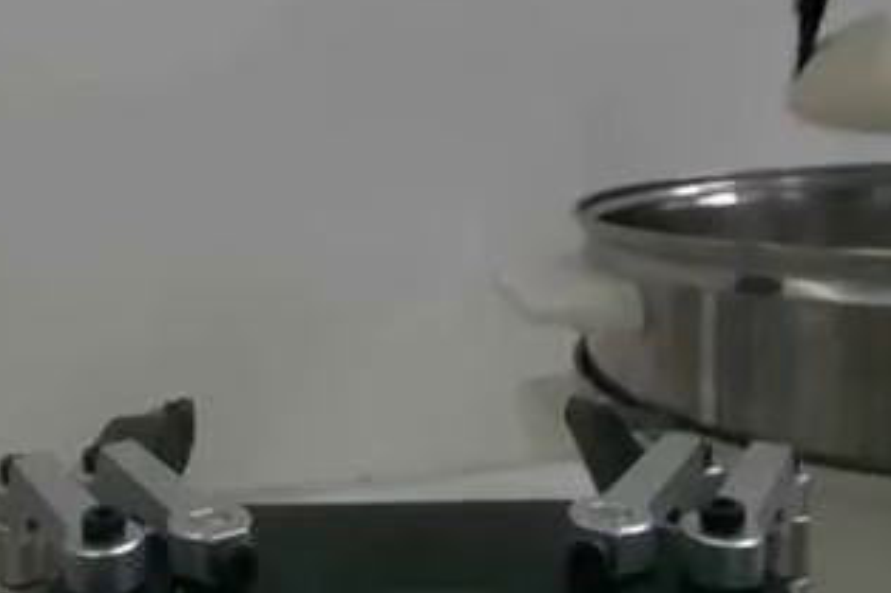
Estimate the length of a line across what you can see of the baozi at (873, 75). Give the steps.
Actual size ~ 5.8 cm
Edges: (868, 131), (879, 15)
Size in the image = sqrt((879 - 868)**2 + (131 - 15)**2) = 117 px
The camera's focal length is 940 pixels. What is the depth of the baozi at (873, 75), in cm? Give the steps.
Distance from the camera = focal length * actual size / size in the image = 940 * 5.8 / 117 = 46.6 cm
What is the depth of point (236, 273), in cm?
67.4
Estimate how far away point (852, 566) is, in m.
0.298
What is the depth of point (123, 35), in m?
0.643
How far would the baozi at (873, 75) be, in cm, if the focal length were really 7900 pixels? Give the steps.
Distance from the camera = focal length * actual size / size in the image = 7900 * 5.8 / 117 = 391.6 cm
